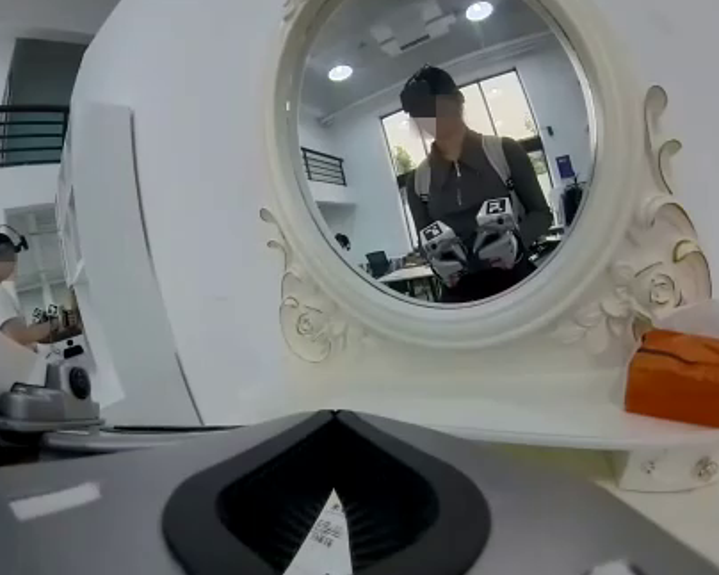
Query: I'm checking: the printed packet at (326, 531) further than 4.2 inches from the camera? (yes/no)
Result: yes
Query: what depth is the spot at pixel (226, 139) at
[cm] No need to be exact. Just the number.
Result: 53
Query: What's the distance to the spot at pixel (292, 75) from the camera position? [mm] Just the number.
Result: 400
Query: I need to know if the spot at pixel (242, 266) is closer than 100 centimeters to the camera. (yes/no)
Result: yes
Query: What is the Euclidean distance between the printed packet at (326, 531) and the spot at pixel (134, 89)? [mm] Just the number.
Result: 1549
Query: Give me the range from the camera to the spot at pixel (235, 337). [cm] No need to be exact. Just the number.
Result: 67
